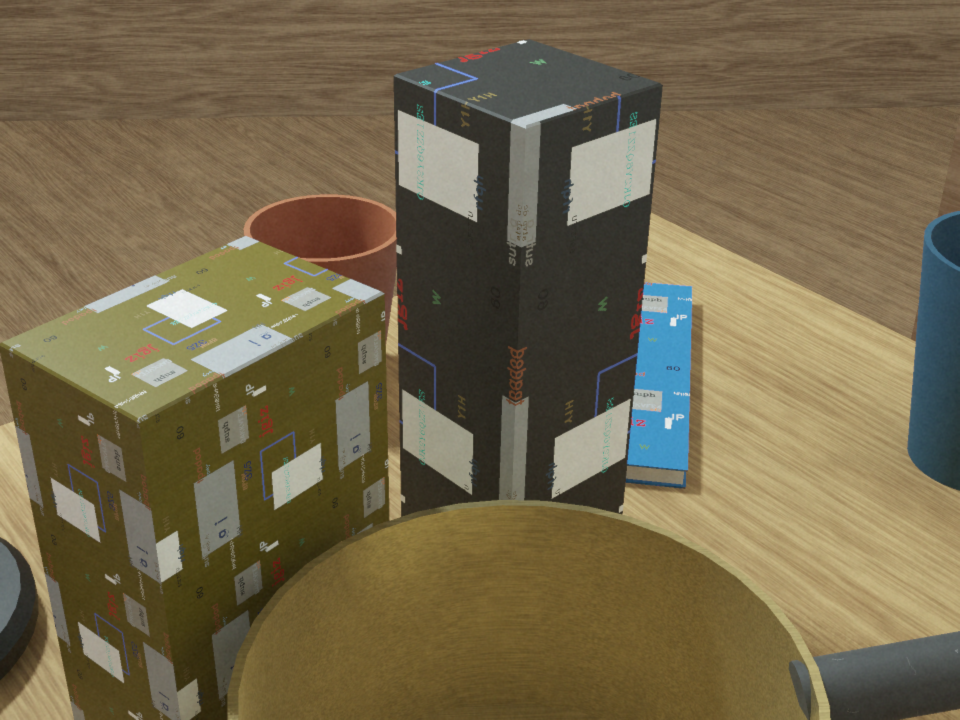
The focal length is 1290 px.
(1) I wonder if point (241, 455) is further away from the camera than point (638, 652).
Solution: nope
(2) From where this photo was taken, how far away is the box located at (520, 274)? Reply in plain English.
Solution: Roughly 44.1 centimeters.
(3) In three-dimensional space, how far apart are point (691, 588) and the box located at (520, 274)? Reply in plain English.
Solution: Roughly 12.0 centimeters.
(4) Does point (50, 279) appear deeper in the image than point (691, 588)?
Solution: yep
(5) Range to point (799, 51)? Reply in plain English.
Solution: The depth is 369.8 centimeters.
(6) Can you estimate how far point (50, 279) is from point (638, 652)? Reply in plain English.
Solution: I get 253.9 centimeters.
